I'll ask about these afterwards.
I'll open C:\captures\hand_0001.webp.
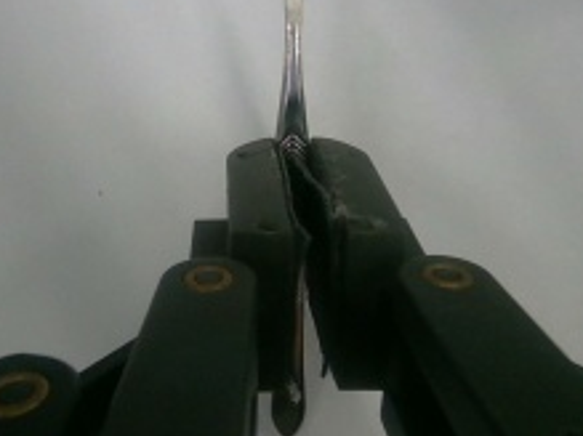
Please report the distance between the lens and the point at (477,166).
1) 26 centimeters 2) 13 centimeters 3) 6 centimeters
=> 2) 13 centimeters
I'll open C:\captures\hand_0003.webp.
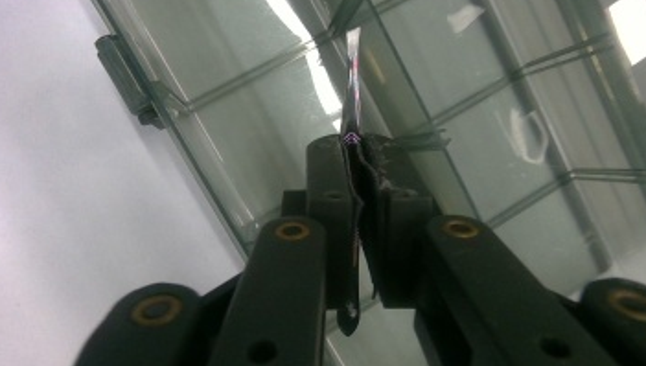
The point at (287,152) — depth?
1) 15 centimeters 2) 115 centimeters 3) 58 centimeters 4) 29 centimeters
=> 1) 15 centimeters
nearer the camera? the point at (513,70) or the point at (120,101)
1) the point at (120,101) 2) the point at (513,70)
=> 1) the point at (120,101)
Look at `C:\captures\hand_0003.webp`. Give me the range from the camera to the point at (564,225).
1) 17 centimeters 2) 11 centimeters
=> 1) 17 centimeters
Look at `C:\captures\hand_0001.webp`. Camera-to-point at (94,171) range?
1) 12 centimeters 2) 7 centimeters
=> 1) 12 centimeters
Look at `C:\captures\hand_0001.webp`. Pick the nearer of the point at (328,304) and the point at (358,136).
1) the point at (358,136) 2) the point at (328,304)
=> 2) the point at (328,304)
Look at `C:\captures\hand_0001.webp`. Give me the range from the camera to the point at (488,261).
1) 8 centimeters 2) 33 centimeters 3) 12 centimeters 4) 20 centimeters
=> 3) 12 centimeters
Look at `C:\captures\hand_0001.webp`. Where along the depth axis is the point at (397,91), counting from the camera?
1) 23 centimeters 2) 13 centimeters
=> 2) 13 centimeters
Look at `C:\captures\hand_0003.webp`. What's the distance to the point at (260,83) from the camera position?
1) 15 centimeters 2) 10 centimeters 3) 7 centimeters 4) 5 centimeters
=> 1) 15 centimeters
